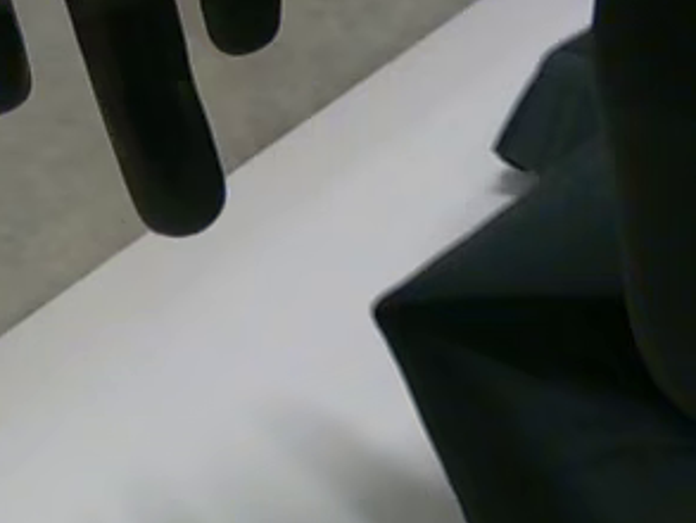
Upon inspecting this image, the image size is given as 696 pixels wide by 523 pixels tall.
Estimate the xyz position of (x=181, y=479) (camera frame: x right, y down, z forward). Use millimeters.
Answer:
(-74, 97, 405)

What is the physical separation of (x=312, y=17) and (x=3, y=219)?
25.5cm

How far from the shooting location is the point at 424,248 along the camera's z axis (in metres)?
0.488

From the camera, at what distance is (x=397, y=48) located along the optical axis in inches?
27.49

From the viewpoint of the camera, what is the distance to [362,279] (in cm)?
48.6

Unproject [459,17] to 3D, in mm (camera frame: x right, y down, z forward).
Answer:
(79, -178, 710)

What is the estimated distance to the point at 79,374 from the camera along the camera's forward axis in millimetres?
510

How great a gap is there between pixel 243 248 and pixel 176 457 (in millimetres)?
171

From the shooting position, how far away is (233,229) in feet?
1.909

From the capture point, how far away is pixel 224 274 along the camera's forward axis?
0.541 metres

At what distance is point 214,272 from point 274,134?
15.2 cm

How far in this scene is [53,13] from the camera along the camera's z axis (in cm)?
58.0

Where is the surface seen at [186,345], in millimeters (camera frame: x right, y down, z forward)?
(-87, 45, 493)

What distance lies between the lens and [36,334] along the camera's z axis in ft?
1.856

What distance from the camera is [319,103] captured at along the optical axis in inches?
26.59
